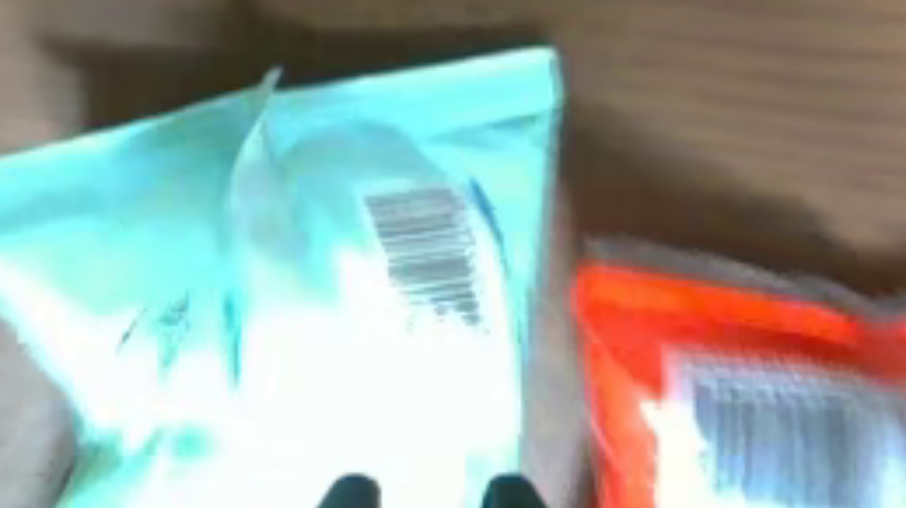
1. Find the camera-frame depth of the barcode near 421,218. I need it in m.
0.137
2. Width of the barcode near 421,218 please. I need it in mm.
10
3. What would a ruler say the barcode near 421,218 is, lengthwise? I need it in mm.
15
